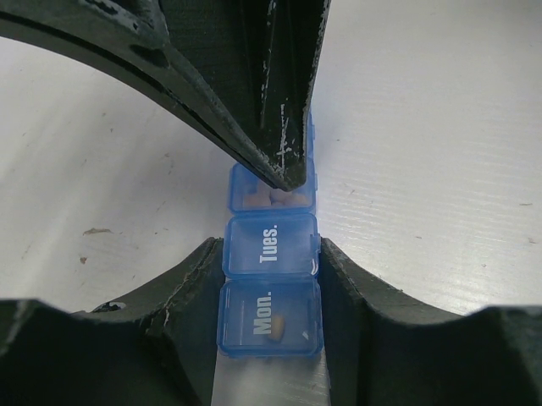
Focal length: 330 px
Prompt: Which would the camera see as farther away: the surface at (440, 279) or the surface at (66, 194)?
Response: surface at (66, 194)

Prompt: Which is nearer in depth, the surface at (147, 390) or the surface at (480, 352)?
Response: surface at (480, 352)

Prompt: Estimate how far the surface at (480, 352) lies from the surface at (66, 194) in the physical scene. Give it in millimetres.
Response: 214

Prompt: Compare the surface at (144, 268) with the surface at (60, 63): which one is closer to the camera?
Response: surface at (144, 268)

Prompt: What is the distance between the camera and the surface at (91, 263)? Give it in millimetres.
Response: 171

